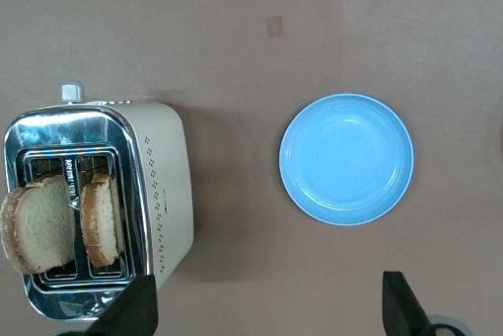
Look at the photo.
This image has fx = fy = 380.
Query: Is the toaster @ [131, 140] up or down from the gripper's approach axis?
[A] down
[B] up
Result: [B] up
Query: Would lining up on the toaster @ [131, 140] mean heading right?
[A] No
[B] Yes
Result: [A] No
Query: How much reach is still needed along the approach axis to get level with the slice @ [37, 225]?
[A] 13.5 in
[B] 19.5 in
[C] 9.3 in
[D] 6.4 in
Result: [C] 9.3 in
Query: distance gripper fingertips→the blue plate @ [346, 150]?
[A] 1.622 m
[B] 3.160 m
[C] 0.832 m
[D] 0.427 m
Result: [D] 0.427 m
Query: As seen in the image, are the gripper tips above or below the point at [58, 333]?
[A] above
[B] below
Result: [A] above
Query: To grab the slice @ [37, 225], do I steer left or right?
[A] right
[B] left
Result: [B] left
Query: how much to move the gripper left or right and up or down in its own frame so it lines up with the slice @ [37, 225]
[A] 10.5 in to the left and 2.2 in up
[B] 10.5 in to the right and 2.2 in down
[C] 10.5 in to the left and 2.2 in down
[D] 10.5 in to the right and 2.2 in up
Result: [C] 10.5 in to the left and 2.2 in down
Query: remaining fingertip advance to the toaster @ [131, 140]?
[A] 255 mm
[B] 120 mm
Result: [A] 255 mm
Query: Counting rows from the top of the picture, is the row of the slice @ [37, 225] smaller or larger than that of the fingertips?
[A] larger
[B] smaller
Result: [B] smaller
